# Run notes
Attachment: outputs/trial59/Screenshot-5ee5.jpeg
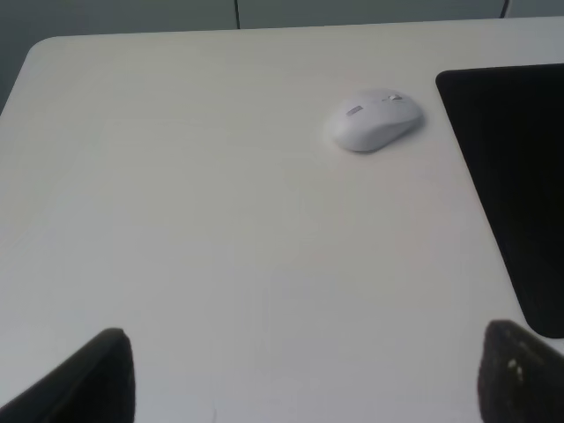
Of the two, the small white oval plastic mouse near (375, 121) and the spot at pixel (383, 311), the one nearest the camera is the spot at pixel (383, 311).
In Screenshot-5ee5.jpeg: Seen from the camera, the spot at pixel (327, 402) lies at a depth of 0.380 m.
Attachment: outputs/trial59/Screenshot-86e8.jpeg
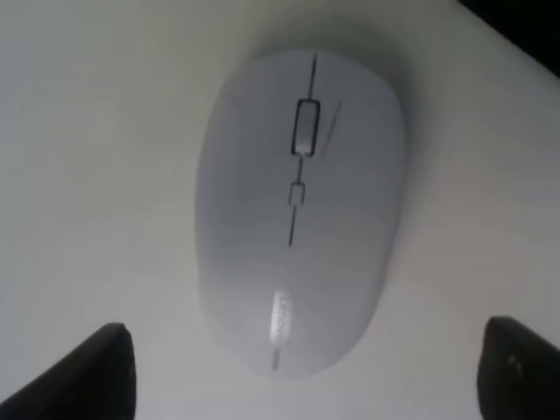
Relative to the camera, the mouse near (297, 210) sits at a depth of 0.151 m.
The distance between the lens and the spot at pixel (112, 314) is 0.191 m.
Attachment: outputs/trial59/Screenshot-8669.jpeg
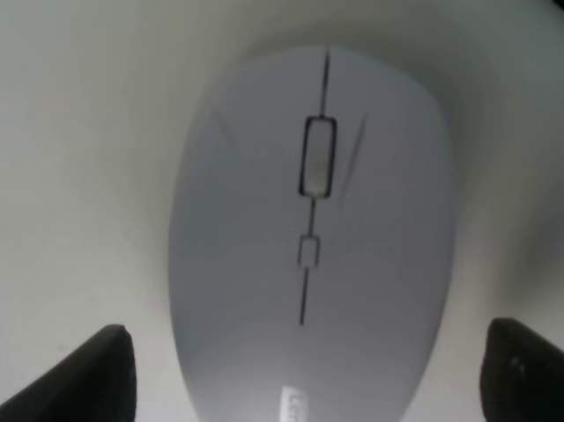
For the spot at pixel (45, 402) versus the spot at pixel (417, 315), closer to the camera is the spot at pixel (45, 402).
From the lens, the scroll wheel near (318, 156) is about 0.111 m away.
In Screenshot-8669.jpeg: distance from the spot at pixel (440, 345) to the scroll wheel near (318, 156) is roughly 0.063 m
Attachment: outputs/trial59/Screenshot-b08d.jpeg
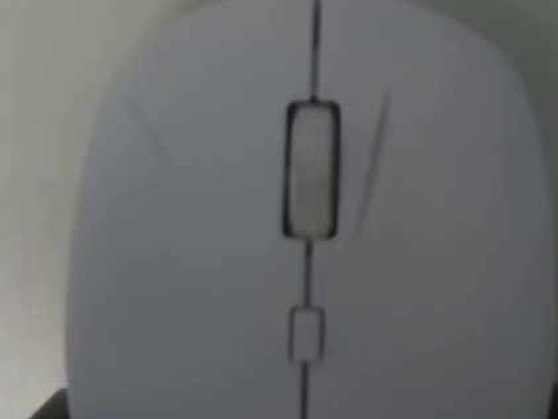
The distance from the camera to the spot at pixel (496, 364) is 0.096 m.
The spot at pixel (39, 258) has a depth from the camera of 0.125 m.
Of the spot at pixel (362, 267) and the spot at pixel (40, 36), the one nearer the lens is the spot at pixel (362, 267).
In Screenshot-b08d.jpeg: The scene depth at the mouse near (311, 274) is 0.097 m.
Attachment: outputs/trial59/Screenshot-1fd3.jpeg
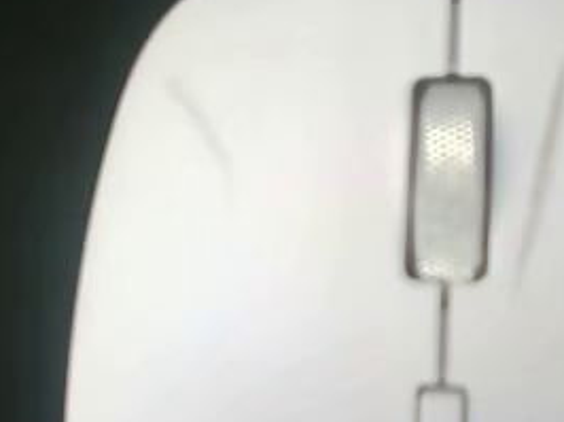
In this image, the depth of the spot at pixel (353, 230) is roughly 0.100 m.
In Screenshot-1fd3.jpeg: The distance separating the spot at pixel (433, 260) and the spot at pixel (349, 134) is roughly 0.012 m.
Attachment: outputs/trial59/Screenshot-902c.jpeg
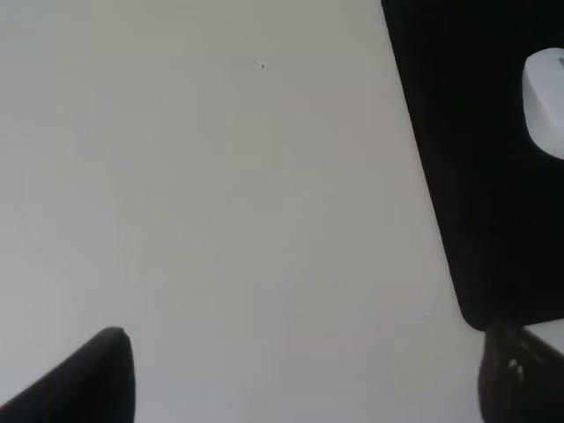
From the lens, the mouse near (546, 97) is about 0.411 m away.
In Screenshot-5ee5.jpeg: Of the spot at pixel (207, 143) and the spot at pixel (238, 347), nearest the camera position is the spot at pixel (238, 347).
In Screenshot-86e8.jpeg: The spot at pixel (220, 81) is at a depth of 0.173 m.
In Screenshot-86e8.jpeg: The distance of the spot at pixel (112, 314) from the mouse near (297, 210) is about 0.085 m.
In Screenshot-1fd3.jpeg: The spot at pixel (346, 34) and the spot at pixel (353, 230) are 0.016 m apart.
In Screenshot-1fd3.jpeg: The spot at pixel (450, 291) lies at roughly 0.098 m from the camera.
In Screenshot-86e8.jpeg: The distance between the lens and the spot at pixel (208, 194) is 0.162 m.
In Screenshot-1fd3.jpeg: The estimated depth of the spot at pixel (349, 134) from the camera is 0.102 m.
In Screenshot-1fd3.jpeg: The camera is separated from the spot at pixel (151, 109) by 0.108 m.
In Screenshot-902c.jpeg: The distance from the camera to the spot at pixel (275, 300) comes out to 0.385 m.
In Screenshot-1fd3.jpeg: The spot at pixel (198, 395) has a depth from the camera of 0.100 m.
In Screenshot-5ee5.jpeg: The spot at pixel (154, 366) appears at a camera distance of 0.394 m.
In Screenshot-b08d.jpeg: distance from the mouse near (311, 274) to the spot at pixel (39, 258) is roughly 0.050 m
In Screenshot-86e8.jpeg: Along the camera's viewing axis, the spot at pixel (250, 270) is 0.156 m out.
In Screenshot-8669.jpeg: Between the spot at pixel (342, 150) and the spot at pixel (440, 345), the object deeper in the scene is the spot at pixel (440, 345).
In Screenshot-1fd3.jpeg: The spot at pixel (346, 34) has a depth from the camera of 0.104 m.
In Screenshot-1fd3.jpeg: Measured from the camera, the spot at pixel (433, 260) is 0.098 m away.
